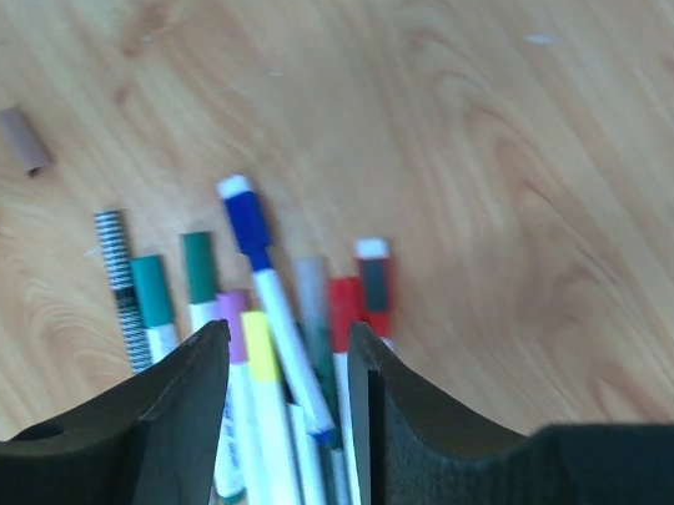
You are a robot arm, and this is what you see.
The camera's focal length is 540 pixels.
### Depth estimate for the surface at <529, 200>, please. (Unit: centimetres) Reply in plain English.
21.8 cm from the camera.

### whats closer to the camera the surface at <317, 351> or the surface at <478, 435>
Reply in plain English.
Should be the surface at <478, 435>.

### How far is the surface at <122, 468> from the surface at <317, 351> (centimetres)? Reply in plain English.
Roughly 16.4 cm.

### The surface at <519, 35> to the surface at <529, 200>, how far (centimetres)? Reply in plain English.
~6.4 cm

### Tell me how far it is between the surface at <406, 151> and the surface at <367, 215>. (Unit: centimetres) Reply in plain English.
My estimate is 3.0 cm.

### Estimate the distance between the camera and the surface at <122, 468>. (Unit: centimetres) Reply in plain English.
6.3 cm from the camera.

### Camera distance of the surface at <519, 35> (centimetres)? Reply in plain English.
21.3 cm, roughly.

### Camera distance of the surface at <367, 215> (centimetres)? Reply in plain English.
I'd say 22.5 cm.

